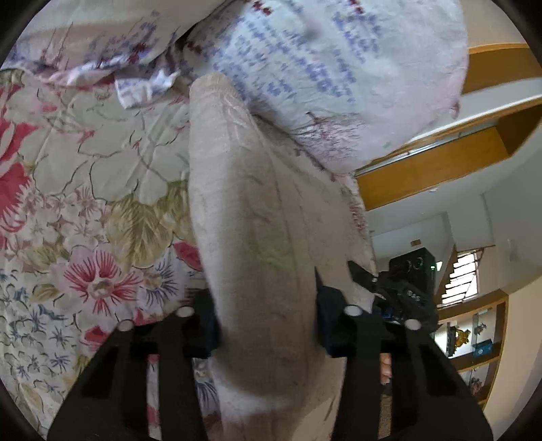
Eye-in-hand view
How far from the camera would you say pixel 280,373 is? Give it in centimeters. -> 7
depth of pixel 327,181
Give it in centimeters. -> 37
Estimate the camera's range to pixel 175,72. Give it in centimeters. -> 12
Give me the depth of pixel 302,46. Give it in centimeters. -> 14
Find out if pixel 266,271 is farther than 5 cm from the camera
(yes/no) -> Yes.
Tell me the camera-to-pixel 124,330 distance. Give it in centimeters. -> 6
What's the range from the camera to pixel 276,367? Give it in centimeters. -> 7
